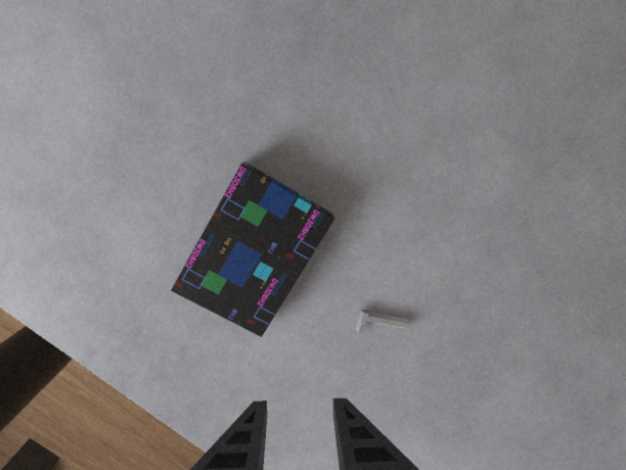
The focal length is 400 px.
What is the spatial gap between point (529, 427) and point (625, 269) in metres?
0.149

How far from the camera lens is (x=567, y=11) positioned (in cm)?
26.3

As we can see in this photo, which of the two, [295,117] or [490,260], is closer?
[295,117]

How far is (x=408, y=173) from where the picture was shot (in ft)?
0.923

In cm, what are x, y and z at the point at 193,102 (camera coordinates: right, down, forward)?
(-7.8, -8.6, 26.2)

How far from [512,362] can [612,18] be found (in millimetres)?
254

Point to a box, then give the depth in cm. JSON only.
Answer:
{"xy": [252, 250], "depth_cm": 26.6}

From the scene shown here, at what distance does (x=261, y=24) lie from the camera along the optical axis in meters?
0.254

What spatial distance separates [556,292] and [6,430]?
165.4cm

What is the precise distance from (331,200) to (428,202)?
70mm

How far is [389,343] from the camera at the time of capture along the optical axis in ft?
1.019

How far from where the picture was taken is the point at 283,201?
0.260m

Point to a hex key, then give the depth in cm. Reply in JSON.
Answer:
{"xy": [380, 319], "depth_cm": 29.8}

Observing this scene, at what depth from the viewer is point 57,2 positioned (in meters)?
0.245

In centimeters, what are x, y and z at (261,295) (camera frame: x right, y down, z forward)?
(-3.5, 4.1, 27.3)

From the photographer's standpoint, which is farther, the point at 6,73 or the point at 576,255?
the point at 576,255

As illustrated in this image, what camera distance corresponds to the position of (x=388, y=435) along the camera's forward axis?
330 mm

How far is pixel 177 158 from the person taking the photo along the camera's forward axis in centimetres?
27.0

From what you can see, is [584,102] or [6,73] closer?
[6,73]
